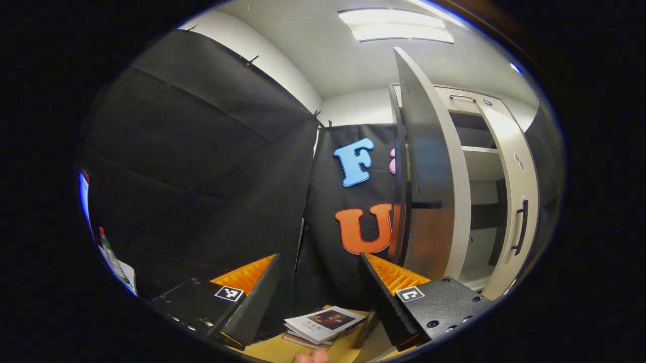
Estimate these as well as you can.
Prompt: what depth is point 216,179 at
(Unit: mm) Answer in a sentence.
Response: The depth of point 216,179 is 498mm.

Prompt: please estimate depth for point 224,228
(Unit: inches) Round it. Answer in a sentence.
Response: Point 224,228 has a depth from the camera of 20in.

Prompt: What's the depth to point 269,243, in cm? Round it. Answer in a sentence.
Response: Seen from the camera, point 269,243 lies at a depth of 72cm.

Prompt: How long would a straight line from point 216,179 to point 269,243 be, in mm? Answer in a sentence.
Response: As the crow flies, point 216,179 to point 269,243 is 431mm.

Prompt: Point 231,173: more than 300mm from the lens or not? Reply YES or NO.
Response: YES

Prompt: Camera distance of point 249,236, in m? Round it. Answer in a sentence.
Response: Along the camera's viewing axis, point 249,236 is 0.61m out.

